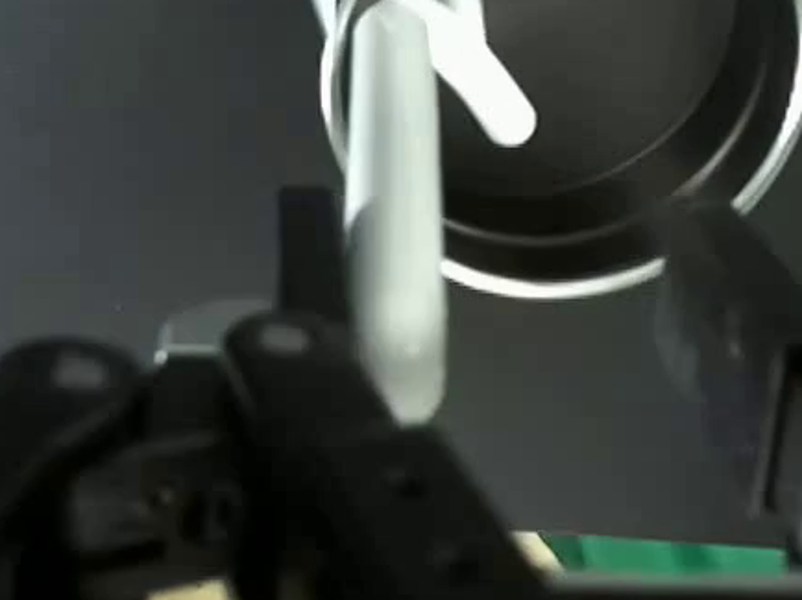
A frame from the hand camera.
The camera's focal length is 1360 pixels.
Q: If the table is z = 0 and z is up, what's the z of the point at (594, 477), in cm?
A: ~0.0 cm
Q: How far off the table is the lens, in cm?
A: ~44.8 cm
